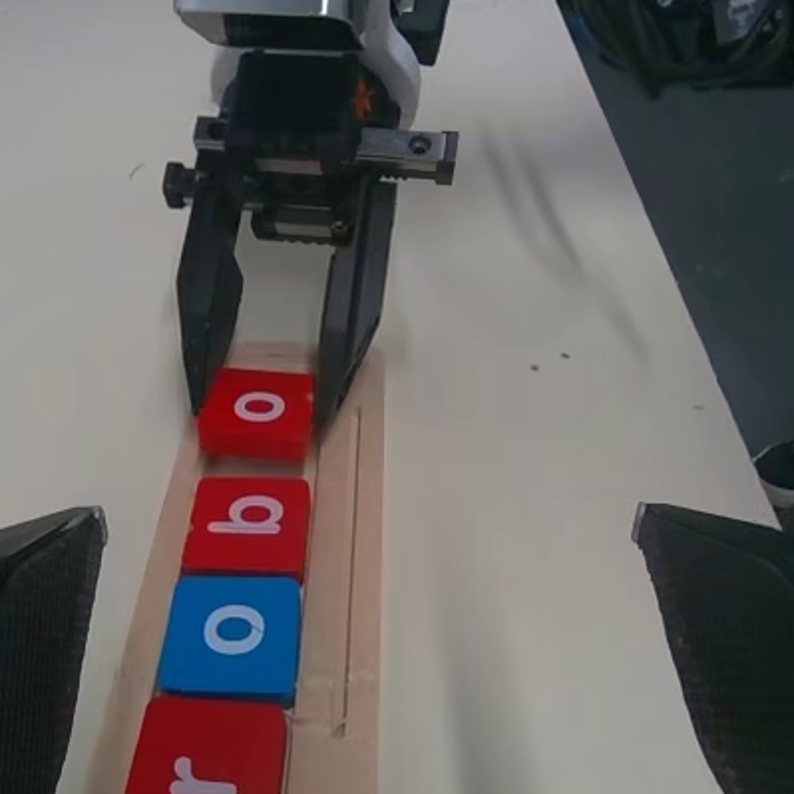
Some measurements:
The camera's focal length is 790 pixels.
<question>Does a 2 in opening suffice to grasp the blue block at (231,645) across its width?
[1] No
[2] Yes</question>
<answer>2</answer>
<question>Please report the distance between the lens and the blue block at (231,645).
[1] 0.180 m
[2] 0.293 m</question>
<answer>1</answer>
